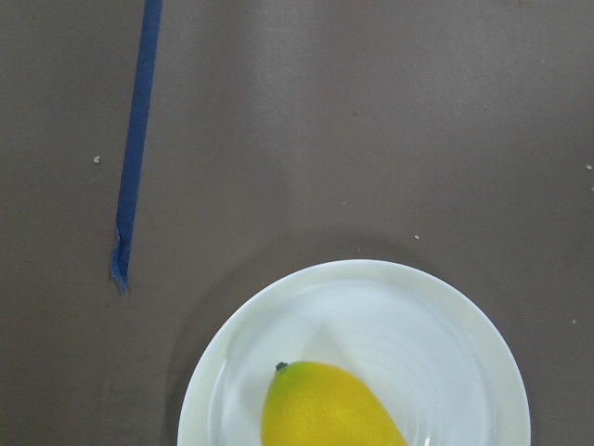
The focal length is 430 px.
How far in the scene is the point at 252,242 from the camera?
0.244 m

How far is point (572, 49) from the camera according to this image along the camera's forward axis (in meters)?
0.266

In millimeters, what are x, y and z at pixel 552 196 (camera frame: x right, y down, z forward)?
(155, -18, 262)

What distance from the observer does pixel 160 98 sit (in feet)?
0.790

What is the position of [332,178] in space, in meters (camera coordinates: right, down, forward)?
(0.020, -0.027, 0.249)

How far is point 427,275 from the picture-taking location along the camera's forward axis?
23.7 cm

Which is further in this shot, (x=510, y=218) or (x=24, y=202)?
(x=510, y=218)

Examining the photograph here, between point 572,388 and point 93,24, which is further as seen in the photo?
point 572,388

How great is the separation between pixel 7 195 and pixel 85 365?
10.1 cm

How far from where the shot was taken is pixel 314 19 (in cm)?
25.0

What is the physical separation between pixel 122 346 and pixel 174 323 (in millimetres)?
30

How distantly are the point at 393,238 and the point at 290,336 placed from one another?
0.082 metres

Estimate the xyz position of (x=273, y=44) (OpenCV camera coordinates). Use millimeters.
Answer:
(-14, -104, 247)

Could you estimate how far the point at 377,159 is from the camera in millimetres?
252

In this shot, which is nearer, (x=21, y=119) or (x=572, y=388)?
(x=21, y=119)

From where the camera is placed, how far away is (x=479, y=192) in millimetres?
257

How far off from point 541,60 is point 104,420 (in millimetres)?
329

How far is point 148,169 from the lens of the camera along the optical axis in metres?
0.239

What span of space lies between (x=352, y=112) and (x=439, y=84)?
2.20 inches

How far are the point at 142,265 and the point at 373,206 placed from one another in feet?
0.440

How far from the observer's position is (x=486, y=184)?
25.8cm
